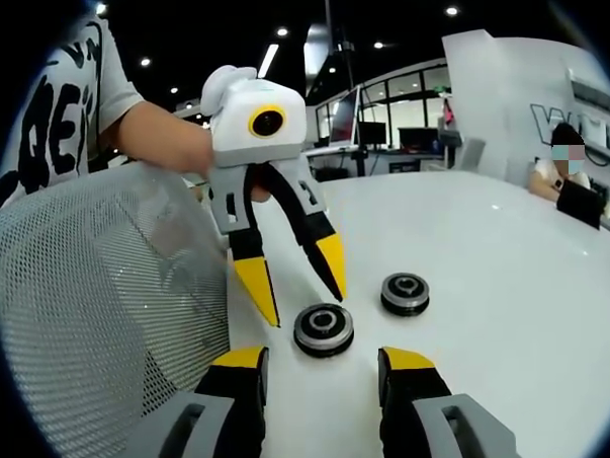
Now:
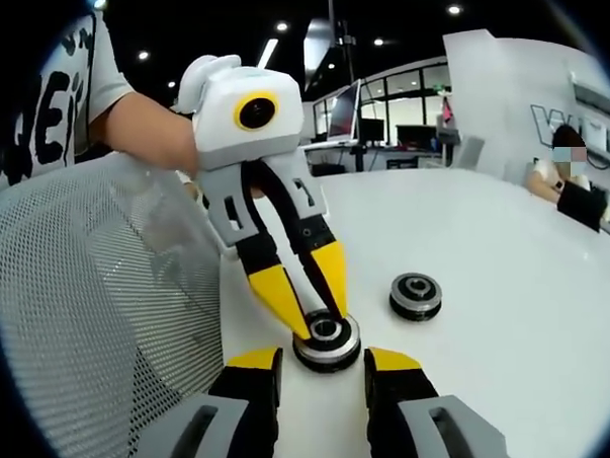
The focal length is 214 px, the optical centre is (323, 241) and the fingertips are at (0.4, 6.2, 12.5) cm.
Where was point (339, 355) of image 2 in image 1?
[334, 343]
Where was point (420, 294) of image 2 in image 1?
[408, 291]
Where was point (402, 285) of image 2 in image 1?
[391, 284]
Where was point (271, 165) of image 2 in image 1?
[279, 169]
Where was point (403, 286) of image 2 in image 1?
[392, 285]
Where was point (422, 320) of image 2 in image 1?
[411, 315]
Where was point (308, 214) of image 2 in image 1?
[311, 211]
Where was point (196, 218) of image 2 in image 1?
[203, 222]
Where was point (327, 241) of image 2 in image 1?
[329, 233]
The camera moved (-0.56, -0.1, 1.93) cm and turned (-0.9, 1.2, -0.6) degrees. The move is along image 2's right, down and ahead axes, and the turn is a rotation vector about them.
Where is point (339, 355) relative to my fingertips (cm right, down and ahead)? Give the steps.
Same point in image 1: (334, 343)
Lens distortion: too large to triangulate
Depth by eye: about 10.8 cm
Right of the camera: about 0.9 cm
Down from the camera: about 6.4 cm
From the fingertips = (right, down, depth) - fingertips = (0.9, 6.4, 10.8) - (0.4, 6.2, 12.5) = (0.5, 0.2, -1.7) cm
Would closing now pinch that exact spot? yes
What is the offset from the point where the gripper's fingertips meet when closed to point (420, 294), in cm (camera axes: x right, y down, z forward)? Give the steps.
Same point in image 1: (408, 291)
Lens distortion: too large to triangulate
Depth by eye: about 14.4 cm
Right of the camera: about 7.2 cm
Down from the camera: about 3.9 cm
From the fingertips = (right, down, depth) - fingertips = (7.2, 3.9, 14.4) - (0.4, 6.2, 12.5) = (6.8, -2.3, 1.9) cm
Would closing now pinch that exact spot? no
